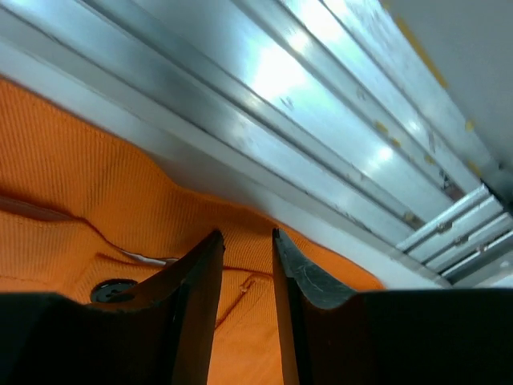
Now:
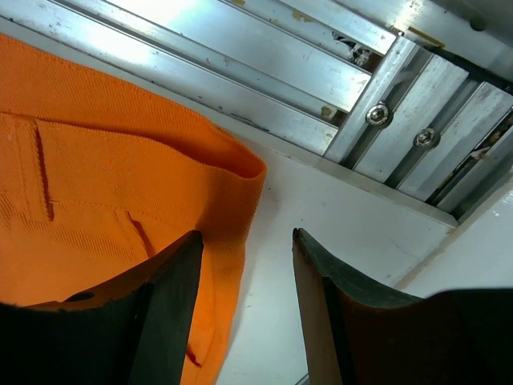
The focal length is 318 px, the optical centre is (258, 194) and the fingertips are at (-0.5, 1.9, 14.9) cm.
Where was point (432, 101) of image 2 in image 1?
[476, 221]
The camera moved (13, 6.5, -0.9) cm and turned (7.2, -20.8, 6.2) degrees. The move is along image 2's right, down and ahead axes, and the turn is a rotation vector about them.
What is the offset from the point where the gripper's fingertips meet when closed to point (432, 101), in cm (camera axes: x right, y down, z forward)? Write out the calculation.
Match in image 1: (476, 221)
Lens distortion: small
Without the rotation = (476, 221) rotated by (-7.2, 20.8, -6.2) degrees = (729, 241)
Parallax in x = 729 − 432 = 297 px
Pixels from centre = 729 − 258 = 471 px
Depth = (focal length × move right − pixels from centre × move ahead) / parallax = (318 × 13 − 471 × (-0.9)) / 297 = (4134 − (-423.9)) / 297 = 4557.9 / 297 = 15.3 cm
Right of the camera = (x − centre x) × depth / focal length = (432 − 258) × 15.3 / 318 = 8.4 cm
Down from the camera = (y − centre y) × depth / focal length = (101 − 194) × 15.3 / 318 = -4.5 cm
From the fingertips = (right, down, depth) − fingertips = (8.4, -4.5, 15.3) − (-0.5, 1.9, 14.9) = (8.9, -6.4, 0.4) cm
Would closing now pinch that exact spot? no
